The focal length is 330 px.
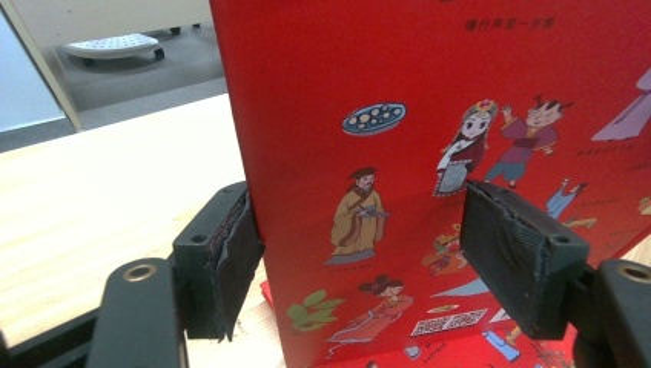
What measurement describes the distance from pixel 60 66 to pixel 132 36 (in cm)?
36.6

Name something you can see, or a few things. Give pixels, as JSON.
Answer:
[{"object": "book", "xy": [462, 154]}]

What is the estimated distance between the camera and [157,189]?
0.323 m

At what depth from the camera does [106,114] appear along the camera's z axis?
139.5cm

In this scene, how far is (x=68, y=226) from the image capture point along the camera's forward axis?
28.7cm

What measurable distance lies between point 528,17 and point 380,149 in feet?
0.151

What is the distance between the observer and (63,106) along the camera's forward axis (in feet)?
4.048

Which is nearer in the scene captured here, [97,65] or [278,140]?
[278,140]

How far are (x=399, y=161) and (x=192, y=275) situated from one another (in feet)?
0.213

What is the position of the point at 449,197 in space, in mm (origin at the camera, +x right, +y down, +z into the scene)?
(36, 4, 96)

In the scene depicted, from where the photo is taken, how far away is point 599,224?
0.138m

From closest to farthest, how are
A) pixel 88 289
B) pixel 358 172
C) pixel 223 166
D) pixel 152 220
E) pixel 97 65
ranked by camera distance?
1. pixel 358 172
2. pixel 88 289
3. pixel 152 220
4. pixel 223 166
5. pixel 97 65

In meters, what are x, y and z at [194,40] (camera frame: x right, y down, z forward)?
(-0.773, -0.850, 1.965)

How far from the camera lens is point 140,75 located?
1.637 meters

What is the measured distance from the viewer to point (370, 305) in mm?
159

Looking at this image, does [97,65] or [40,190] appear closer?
[40,190]

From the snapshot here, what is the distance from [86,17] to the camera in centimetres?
113.3

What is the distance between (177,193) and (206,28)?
2141 mm
